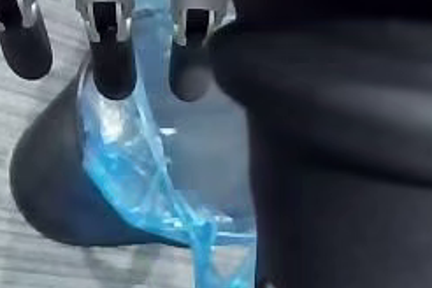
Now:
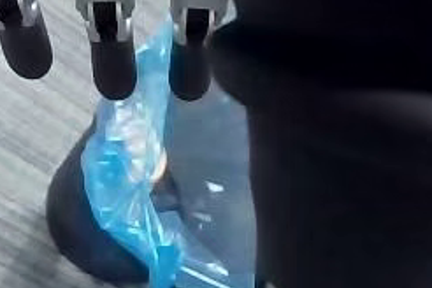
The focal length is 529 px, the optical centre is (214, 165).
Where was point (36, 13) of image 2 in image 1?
on the gripper
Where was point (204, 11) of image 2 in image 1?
on the gripper
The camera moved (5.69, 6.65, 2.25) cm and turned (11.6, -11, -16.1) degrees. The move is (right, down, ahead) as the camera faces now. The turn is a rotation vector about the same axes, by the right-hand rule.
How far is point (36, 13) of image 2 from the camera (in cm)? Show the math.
Same point in image 1: it moves with the camera, so can't triangulate
Depth by eye ~ 15.0 cm
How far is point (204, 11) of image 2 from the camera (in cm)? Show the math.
Same point in image 1: it moves with the camera, so can't triangulate
Depth by eye ~ 12.8 cm
